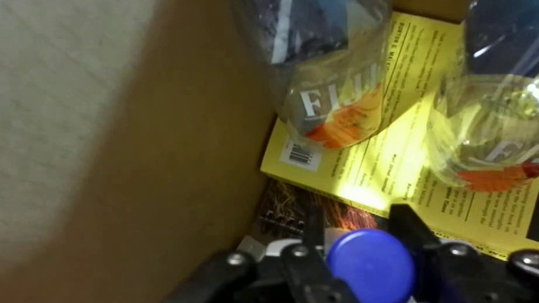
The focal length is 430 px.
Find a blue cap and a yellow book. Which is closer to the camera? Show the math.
Blue cap: at (369, 259), depth ≈ 15.3 cm
Yellow book: at (372, 174), depth ≈ 27.8 cm
Compare the depths: 15.3 < 27.8
Answer: blue cap
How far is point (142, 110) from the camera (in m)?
0.169
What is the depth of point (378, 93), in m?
0.217
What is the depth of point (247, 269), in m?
0.122
